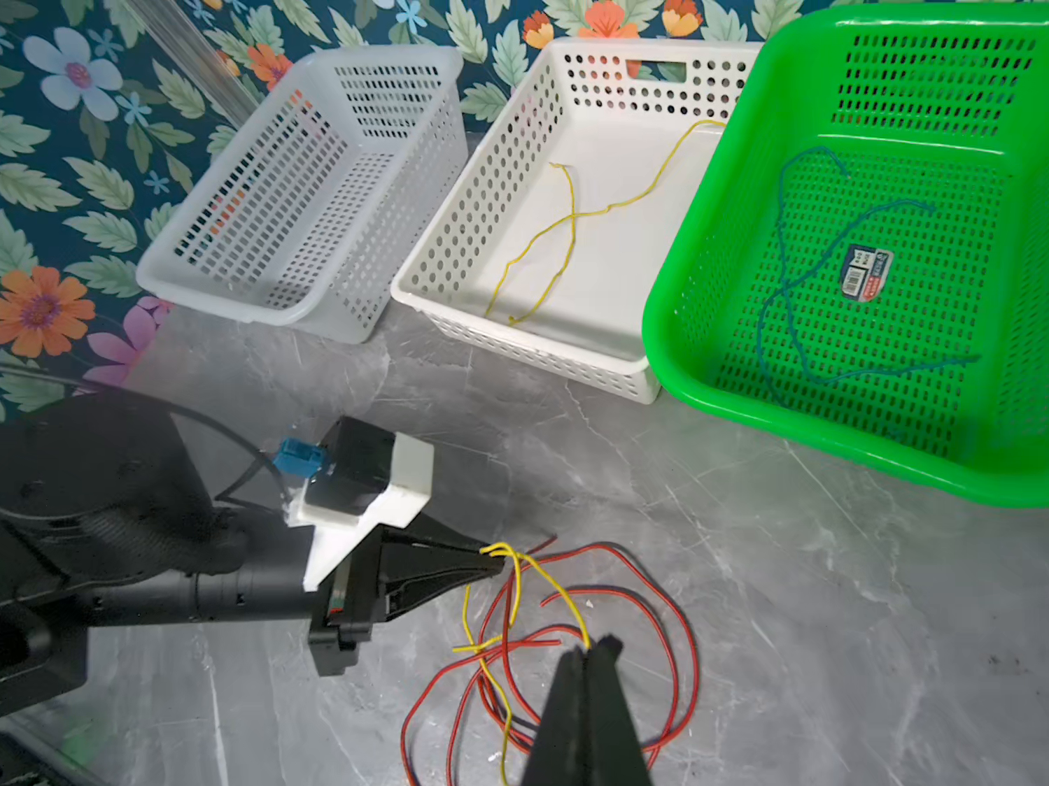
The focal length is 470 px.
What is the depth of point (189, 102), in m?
0.688
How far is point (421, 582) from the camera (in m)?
0.285
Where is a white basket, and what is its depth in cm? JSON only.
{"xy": [293, 231], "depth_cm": 61.5}
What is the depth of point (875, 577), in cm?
31.6
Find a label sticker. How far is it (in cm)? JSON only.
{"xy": [867, 266], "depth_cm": 40.1}
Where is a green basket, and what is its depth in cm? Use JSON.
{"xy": [993, 112], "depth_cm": 38.8}
